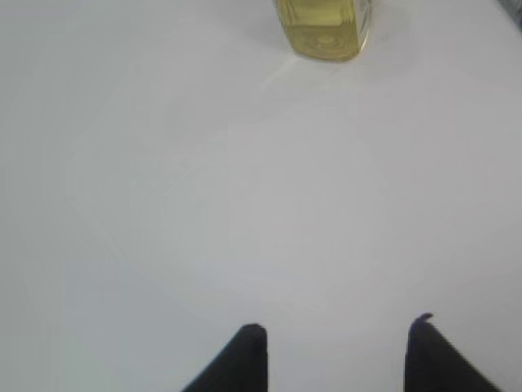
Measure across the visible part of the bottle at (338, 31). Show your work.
Physical size: about 6.6 cm
Opposite edges: (284, 31), (369, 31)
Size in pixels = 369 - 284 = 85 px
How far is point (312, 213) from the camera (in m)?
0.371
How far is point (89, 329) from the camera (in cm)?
37.8
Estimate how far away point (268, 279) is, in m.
0.367
